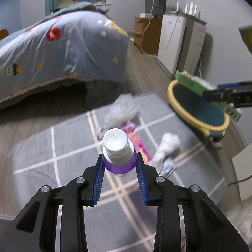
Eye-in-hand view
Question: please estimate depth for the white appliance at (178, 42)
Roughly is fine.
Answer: 654 millimetres

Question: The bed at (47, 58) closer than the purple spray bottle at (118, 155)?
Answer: no

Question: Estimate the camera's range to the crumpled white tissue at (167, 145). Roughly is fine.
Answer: 246 millimetres

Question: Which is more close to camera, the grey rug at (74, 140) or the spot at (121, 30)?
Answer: the grey rug at (74, 140)

